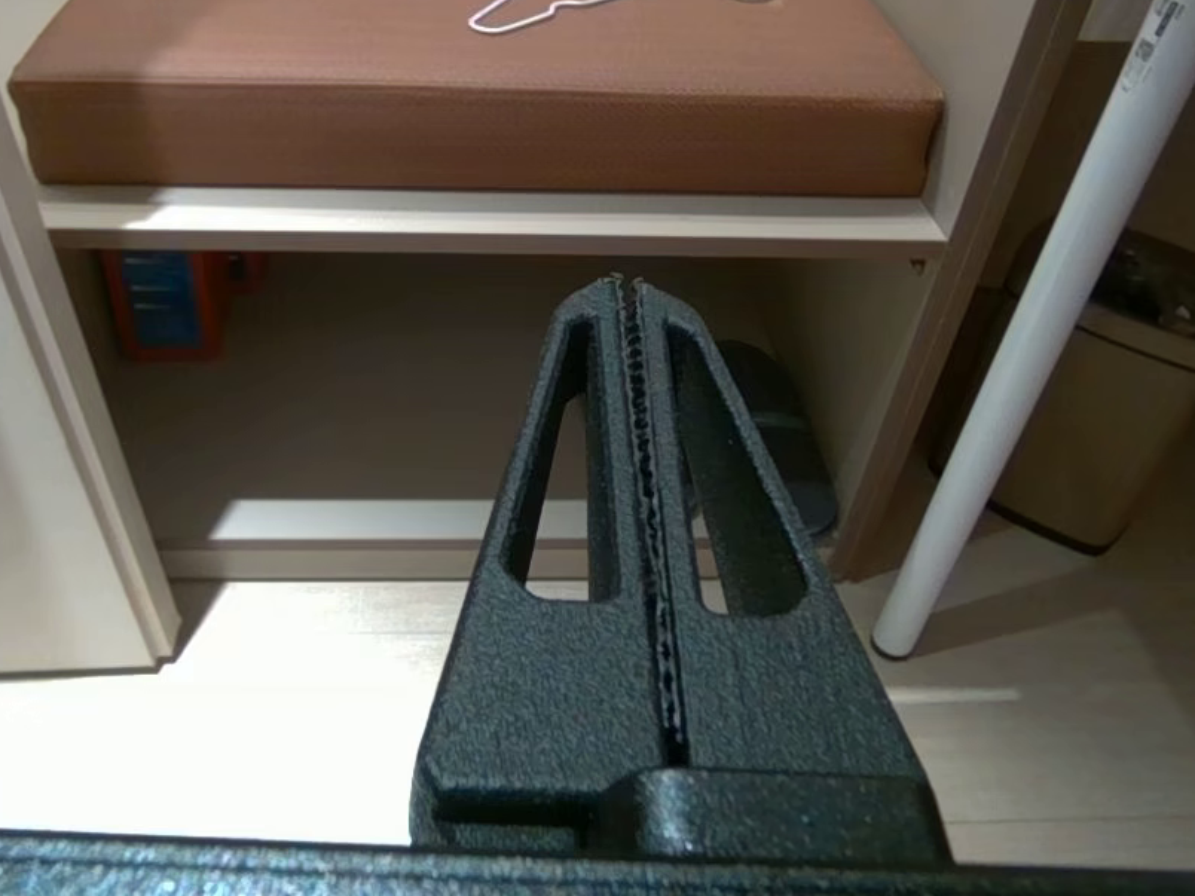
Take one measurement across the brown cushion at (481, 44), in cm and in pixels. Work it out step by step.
Actual size ≈ 66.4 cm
Endpoints: (40, 38), (909, 51)
Size in the image = √((909 - 40)² + (51 - 38)²) = 869 px
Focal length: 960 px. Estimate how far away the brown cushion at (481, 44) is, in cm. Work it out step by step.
Depth = focal length × actual size / size in the image = 960 × 66.4 / 869 = 73.4 cm
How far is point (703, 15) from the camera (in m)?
0.777
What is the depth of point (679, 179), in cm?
73.4
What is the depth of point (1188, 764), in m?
0.831
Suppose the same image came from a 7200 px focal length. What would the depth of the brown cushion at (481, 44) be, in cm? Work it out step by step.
Depth = focal length × actual size / size in the image = 7200 × 66.4 / 869 = 550.1 cm
